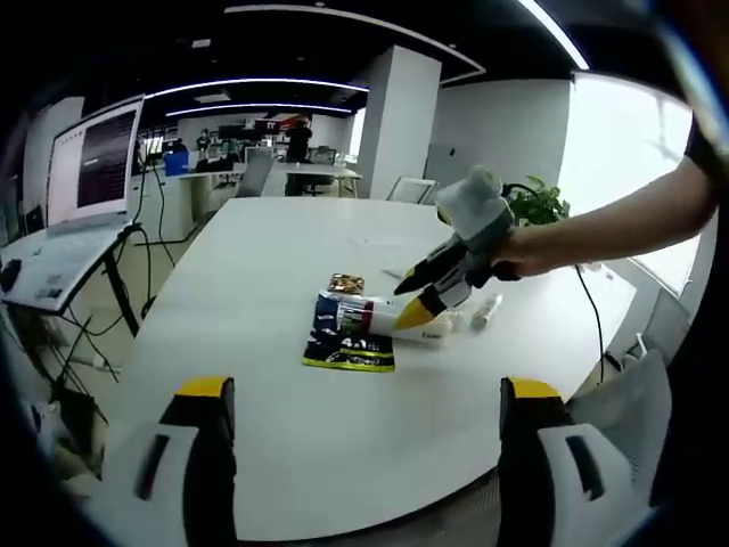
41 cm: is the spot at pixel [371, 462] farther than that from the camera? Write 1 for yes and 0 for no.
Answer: 0
